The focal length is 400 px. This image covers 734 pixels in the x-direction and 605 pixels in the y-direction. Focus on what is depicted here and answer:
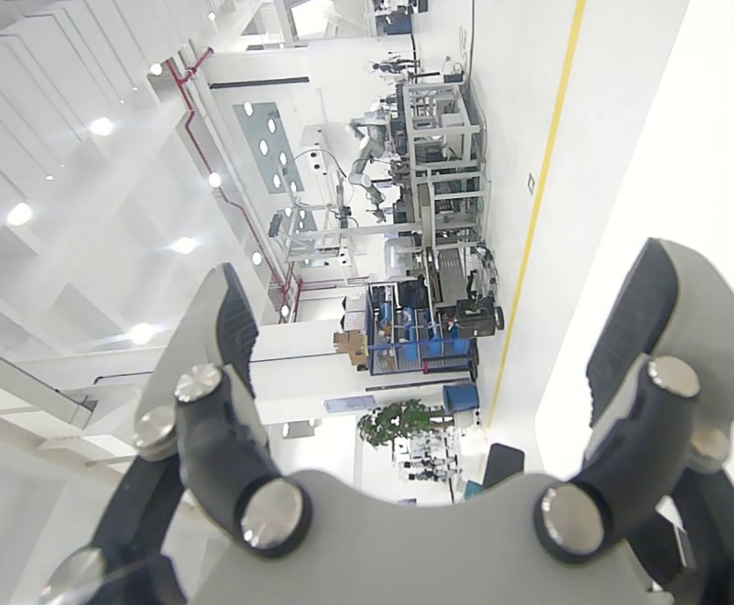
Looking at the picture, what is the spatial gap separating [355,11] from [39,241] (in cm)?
491.8

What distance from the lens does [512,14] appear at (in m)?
2.477

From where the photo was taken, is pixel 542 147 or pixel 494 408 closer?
pixel 542 147

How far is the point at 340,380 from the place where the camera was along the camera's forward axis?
625.0 cm

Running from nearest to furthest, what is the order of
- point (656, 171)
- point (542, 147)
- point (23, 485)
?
point (656, 171), point (542, 147), point (23, 485)

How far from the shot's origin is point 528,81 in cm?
236.0

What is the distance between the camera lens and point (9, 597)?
4754 millimetres

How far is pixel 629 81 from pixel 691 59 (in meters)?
1.493

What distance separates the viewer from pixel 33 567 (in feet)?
16.426

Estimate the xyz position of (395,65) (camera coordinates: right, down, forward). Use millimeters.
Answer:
(413, -3573, 5401)

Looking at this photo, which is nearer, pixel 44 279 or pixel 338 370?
pixel 44 279

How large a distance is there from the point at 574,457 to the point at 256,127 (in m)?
6.831

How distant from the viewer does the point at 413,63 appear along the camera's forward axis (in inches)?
210.33

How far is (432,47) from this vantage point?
5.352m

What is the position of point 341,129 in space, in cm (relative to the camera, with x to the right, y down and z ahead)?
(-40.0, -282.0, 608.7)

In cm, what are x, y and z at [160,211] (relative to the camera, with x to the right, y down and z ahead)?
(-267.6, -126.0, 552.1)

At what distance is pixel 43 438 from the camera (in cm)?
556.0

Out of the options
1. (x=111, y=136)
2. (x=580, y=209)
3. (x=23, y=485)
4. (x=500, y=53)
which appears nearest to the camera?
(x=580, y=209)

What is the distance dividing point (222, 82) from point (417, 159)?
12.944 ft

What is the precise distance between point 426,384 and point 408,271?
6.664 feet

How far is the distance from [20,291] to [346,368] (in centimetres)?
374.2

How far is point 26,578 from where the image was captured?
16.231ft

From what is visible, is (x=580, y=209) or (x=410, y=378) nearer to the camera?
(x=580, y=209)
